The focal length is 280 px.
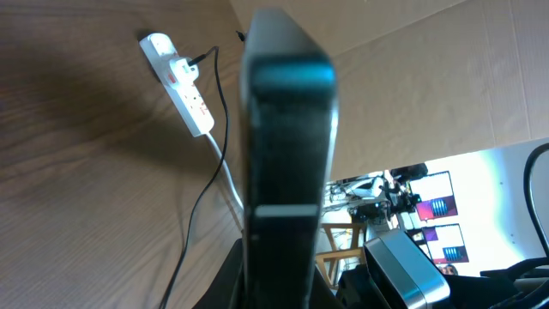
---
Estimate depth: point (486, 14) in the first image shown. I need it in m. 0.657 m.
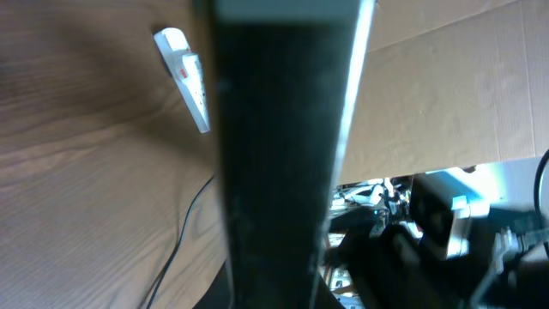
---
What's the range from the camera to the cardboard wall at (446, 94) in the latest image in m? 0.761 m.
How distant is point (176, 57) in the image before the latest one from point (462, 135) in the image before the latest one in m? 0.781 m.
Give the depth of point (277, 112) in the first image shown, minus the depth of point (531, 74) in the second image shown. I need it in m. -0.622 m.
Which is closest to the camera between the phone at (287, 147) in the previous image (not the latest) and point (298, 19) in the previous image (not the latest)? The phone at (287, 147) in the previous image (not the latest).
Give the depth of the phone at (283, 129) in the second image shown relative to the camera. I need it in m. 0.052 m.
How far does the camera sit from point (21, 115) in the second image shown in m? 0.318 m.
